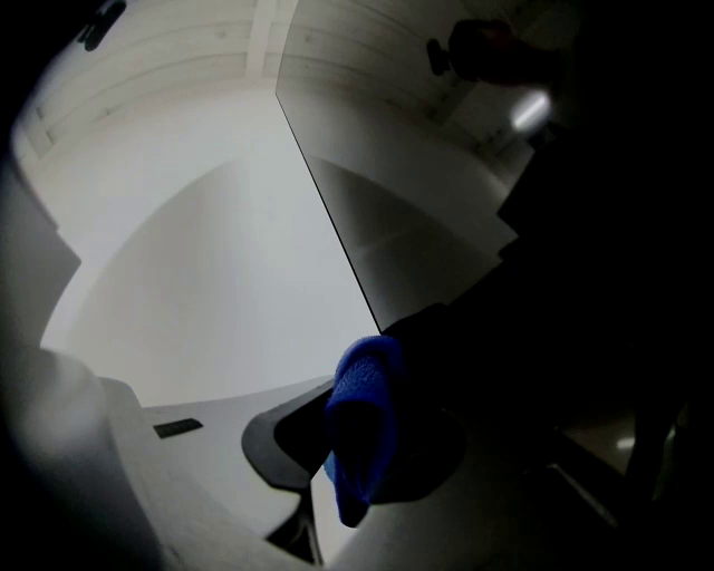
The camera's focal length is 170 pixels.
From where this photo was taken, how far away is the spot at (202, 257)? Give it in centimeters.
Looking through the camera, the spot at (202, 257) is about 22.8 centimeters away.
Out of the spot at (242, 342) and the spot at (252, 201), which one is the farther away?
Out of the spot at (242, 342) and the spot at (252, 201), the one further from the camera is the spot at (252, 201).
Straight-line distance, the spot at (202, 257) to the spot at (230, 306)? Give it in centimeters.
The 3D distance between the spot at (202, 257) and the spot at (230, 306) comes to 10.5 centimeters.
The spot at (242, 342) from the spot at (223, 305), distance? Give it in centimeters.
The actual distance between the spot at (242, 342) and the spot at (223, 305) is close to 6.9 centimeters.
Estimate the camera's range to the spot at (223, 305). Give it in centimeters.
The spot at (223, 305) is at a depth of 22.9 centimeters.
